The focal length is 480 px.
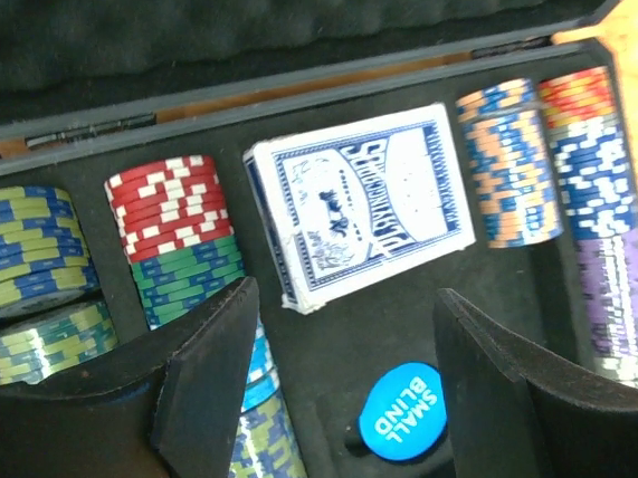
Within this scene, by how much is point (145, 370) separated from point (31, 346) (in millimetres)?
101

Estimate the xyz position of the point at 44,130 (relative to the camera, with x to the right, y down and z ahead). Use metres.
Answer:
(-0.093, -0.037, 0.167)

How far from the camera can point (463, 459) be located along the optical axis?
0.104 m

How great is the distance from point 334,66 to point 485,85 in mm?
78

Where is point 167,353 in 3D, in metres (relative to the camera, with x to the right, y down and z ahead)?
(-0.027, 0.021, 0.089)

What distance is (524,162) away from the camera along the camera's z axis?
214 millimetres

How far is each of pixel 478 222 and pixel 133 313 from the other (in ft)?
0.510

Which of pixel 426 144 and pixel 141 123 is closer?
pixel 141 123

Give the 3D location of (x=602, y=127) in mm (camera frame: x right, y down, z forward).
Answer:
(141, -55, 229)

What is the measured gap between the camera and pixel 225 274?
177 mm

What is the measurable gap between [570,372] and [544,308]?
20.3cm

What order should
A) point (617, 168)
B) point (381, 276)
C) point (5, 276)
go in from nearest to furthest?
1. point (5, 276)
2. point (381, 276)
3. point (617, 168)

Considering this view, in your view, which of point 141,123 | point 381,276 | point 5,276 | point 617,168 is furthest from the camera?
point 617,168

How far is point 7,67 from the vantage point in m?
0.164

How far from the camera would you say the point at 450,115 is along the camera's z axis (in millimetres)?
220

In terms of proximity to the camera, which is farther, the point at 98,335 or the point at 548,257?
the point at 548,257

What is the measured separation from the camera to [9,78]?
166 mm

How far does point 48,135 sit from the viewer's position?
0.169 meters

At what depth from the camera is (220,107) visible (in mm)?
189

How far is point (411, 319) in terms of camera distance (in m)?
0.217

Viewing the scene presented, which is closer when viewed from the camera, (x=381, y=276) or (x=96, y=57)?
(x=96, y=57)

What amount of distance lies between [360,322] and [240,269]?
0.059 meters

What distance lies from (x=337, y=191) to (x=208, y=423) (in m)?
0.116
